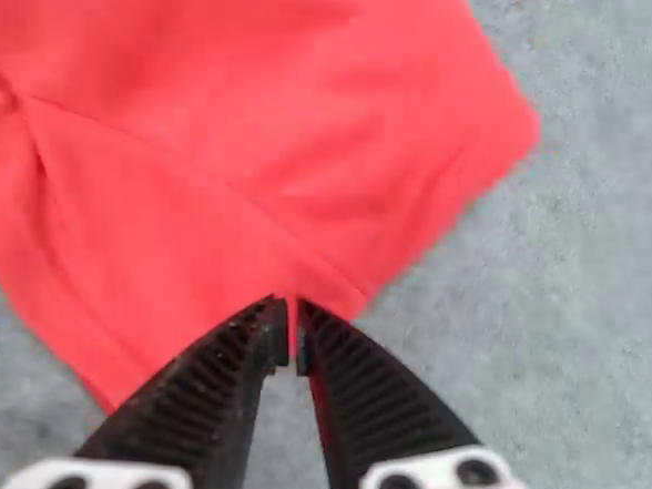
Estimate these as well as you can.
Operator: ok so the surface at x=91, y=135 and the surface at x=503, y=202, which one is further away from the camera in this shot
Robot: The surface at x=503, y=202
Operator: What's the depth of the surface at x=174, y=2 in this frame?
Robot: 6.9 in
Operator: Depth of the surface at x=525, y=414 from the viewer?
Robot: 11.7 in
